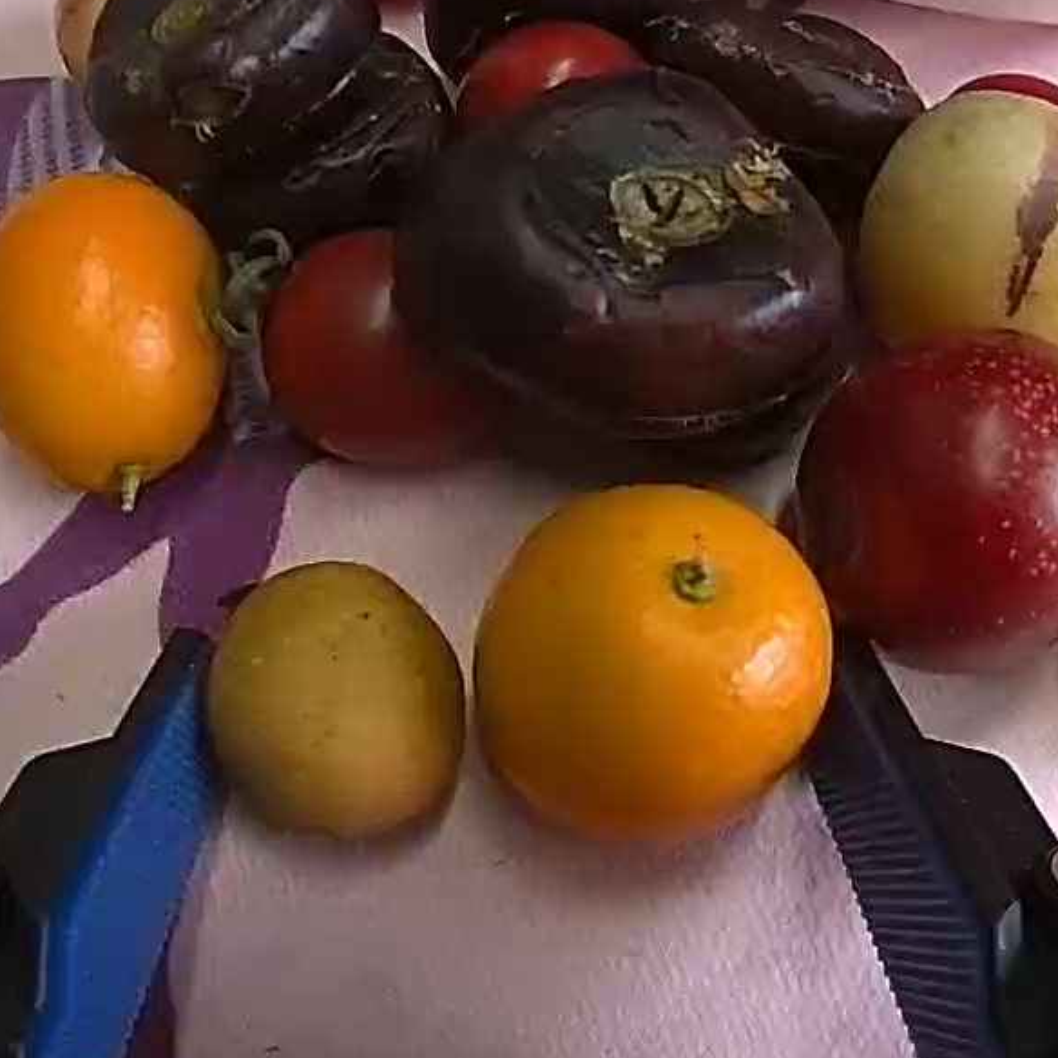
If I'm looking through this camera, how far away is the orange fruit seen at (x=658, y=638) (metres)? 0.094 metres
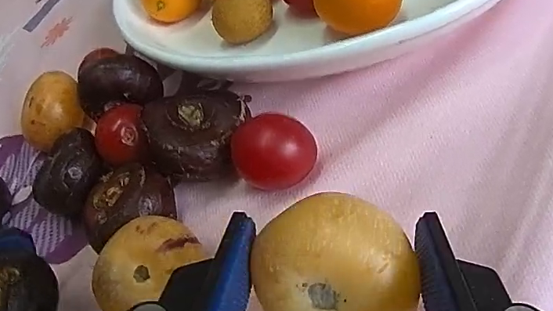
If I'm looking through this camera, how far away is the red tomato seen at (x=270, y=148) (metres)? 0.165 metres
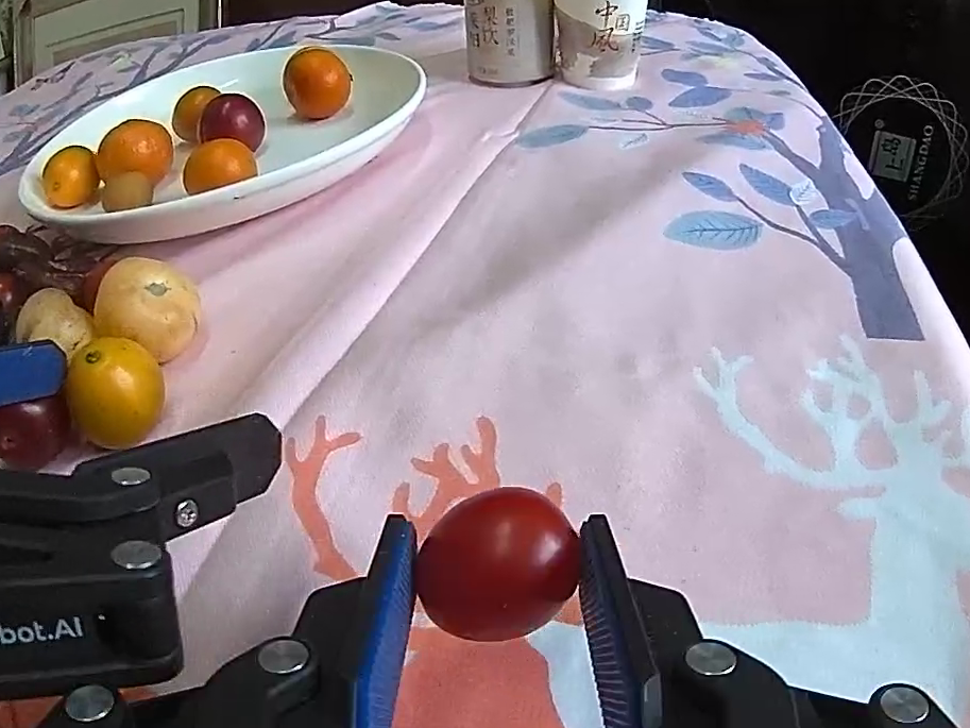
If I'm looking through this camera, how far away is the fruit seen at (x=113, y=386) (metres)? 0.191 metres
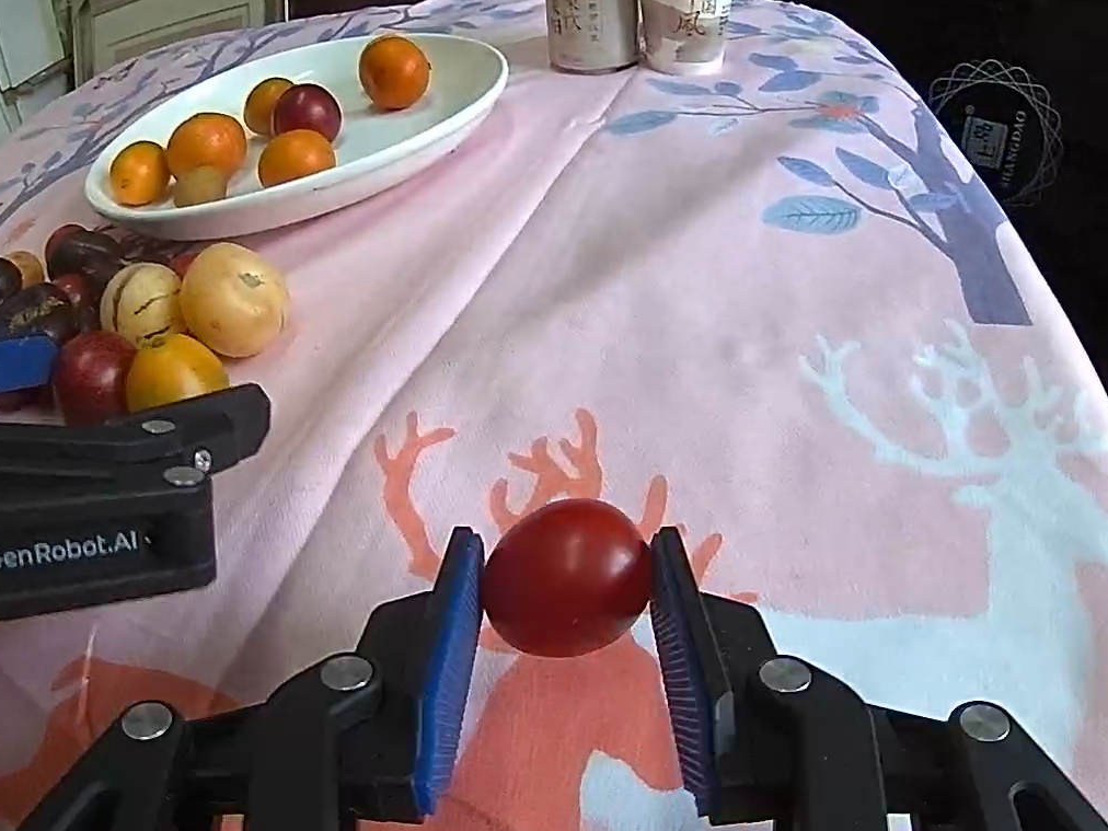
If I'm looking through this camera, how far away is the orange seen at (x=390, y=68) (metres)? 0.359 metres
